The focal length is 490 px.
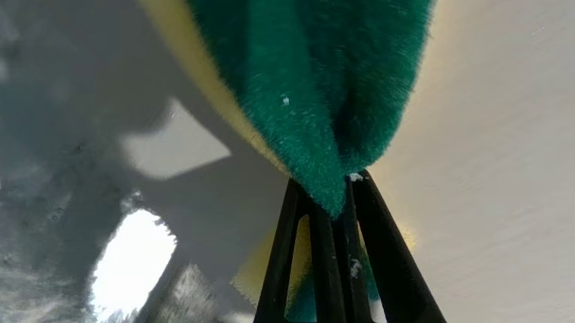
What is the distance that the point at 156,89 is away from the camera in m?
0.475

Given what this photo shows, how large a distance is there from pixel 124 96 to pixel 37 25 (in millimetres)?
96

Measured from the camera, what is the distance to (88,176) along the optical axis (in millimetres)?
451

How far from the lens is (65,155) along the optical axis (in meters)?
0.448

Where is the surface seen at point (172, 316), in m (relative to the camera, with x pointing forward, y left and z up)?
(0.448, 0.107, -0.144)

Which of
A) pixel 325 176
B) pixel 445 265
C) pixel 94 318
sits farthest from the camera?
pixel 94 318

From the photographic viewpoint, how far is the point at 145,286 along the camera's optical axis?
0.454m

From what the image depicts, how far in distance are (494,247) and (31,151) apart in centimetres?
39.5

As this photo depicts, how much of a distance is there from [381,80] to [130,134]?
0.407m

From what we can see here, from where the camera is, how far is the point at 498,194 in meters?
0.361

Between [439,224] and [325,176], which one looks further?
[439,224]

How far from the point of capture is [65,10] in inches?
18.06

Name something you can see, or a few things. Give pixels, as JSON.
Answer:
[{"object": "squeezed sponge", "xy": [319, 48]}]

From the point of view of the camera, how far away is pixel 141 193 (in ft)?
1.513

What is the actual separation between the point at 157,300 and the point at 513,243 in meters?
0.313

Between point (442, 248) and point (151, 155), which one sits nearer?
point (442, 248)

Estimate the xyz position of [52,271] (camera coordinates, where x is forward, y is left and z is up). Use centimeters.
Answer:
(43.5, 21.0, -9.9)

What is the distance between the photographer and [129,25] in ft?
1.552
